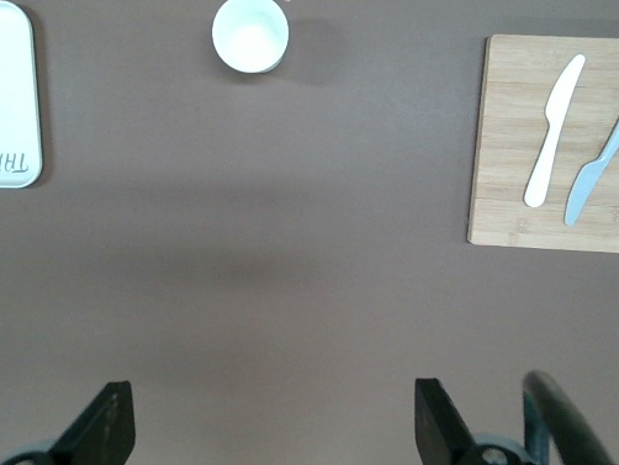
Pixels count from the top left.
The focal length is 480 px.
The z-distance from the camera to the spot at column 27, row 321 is 62.5 cm.
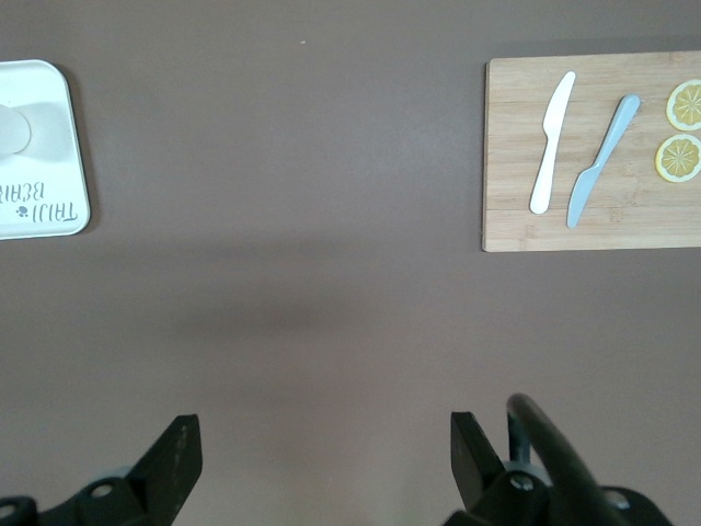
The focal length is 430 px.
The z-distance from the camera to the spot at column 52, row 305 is 59.4 cm.
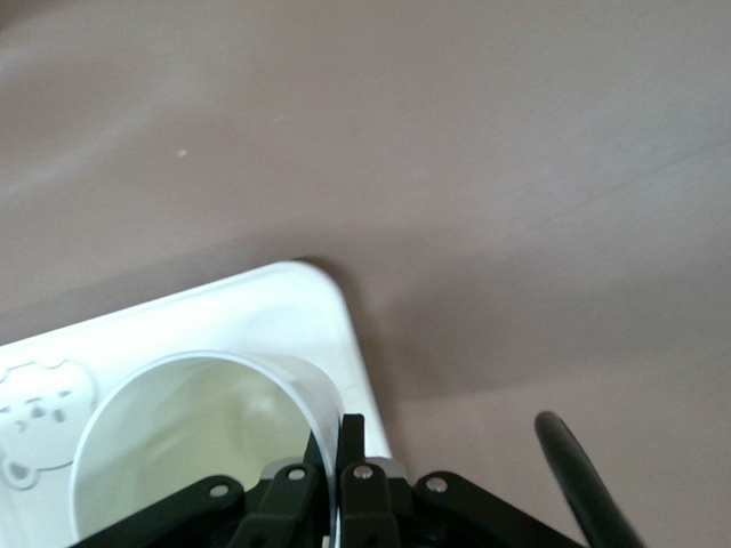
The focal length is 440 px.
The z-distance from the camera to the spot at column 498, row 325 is 25.2 cm.
